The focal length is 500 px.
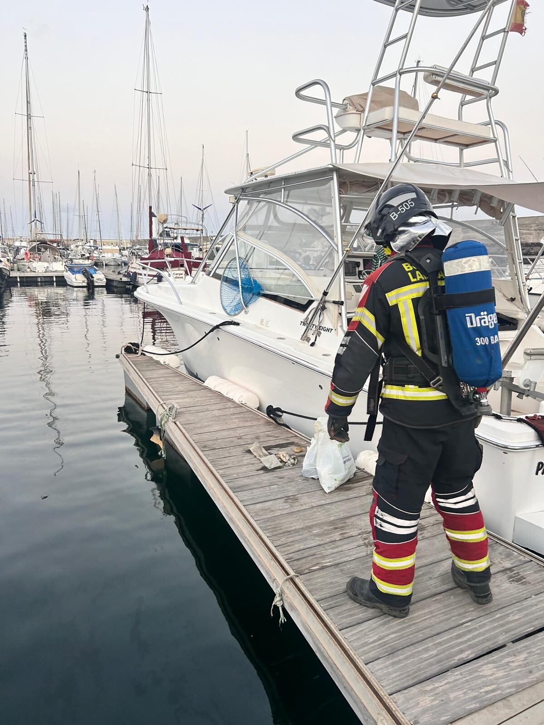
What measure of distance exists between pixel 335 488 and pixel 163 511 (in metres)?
1.76

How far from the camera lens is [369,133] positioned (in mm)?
4727

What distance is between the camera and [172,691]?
256 cm

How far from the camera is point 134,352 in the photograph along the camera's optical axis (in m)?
8.36

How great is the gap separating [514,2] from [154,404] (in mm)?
4866

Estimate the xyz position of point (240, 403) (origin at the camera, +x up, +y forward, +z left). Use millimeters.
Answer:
(-442, 5480, 343)

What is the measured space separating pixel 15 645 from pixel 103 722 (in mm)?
782

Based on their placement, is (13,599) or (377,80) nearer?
(13,599)

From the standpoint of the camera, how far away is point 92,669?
8.77ft

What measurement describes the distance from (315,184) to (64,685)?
13.5 feet

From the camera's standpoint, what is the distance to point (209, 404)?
5.55 metres

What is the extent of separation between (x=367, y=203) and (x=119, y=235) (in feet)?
172

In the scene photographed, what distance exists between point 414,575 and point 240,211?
4672 mm

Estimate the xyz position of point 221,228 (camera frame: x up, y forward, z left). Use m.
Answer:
(1.71, 6.42, 0.65)

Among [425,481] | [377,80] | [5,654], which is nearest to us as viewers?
[425,481]

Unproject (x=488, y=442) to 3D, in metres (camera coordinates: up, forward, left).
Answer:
(-0.44, 2.77, -1.19)

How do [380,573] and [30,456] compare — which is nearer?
[380,573]

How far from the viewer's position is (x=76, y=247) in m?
46.4

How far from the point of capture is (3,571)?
349cm

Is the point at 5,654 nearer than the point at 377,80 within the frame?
Yes

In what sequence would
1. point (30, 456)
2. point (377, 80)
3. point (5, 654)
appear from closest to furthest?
point (5, 654) < point (377, 80) < point (30, 456)

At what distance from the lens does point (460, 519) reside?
2207 millimetres

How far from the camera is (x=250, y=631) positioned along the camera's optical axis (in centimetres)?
303
